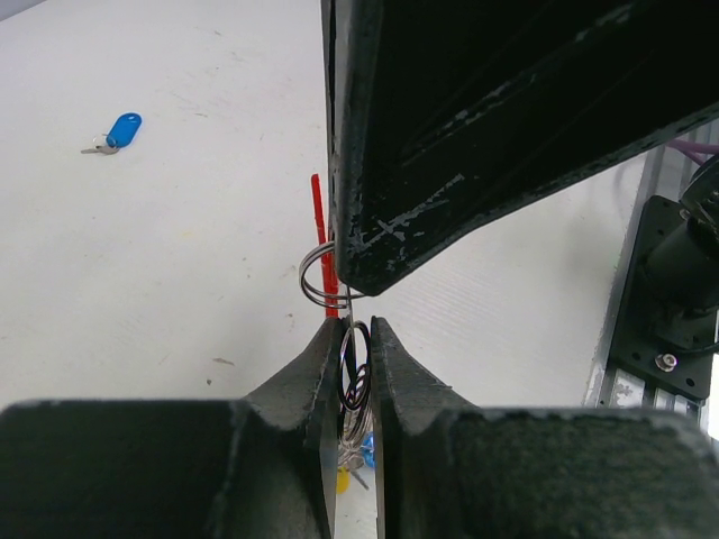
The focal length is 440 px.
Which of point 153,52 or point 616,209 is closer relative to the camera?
point 616,209

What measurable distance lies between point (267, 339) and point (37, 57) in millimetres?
423

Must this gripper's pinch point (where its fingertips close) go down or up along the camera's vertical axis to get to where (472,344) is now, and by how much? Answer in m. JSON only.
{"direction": "down", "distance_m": 0.034}

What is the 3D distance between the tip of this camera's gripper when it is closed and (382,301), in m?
0.191

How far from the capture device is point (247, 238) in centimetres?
36.1

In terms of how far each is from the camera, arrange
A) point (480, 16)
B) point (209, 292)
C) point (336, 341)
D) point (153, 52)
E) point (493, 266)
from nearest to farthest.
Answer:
point (480, 16) → point (336, 341) → point (209, 292) → point (493, 266) → point (153, 52)

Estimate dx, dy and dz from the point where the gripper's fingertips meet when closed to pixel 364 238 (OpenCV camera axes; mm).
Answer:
(1, -25, -61)

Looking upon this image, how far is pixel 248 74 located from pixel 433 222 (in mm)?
463

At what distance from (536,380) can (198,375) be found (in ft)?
0.777

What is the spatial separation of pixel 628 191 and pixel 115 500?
0.499m

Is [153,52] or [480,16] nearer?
[480,16]

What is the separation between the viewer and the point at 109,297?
12.69 inches

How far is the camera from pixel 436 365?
0.315 metres

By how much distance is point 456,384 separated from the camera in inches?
12.13

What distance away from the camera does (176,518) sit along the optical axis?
29 millimetres

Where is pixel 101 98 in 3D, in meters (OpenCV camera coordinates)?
(-0.261, -0.177, 0.439)

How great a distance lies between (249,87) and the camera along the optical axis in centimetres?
46.7

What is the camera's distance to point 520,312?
0.345m

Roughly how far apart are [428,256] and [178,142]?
1.278ft

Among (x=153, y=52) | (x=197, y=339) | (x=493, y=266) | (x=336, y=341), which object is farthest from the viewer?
(x=153, y=52)

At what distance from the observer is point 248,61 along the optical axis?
49.4cm

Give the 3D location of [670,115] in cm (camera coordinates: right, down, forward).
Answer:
(4.8, -2.5, 6.8)

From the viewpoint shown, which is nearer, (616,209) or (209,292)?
(209,292)

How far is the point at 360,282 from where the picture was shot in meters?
0.098

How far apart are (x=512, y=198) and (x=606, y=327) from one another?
31.2 centimetres

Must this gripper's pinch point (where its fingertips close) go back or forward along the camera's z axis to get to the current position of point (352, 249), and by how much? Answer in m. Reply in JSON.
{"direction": "back", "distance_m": 0.059}

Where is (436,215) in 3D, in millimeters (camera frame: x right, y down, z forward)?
(15, -12, 88)
